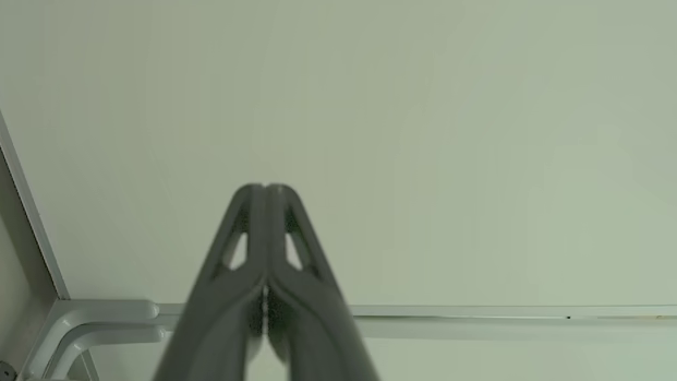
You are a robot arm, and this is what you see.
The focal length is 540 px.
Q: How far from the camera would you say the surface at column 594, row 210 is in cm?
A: 82.0 centimeters
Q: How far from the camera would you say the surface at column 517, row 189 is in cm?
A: 79.4 centimeters
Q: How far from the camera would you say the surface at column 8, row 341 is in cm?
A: 81.2 centimeters
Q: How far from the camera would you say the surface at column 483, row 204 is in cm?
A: 80.8 centimeters
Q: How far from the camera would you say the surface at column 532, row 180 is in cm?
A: 78.5 centimeters
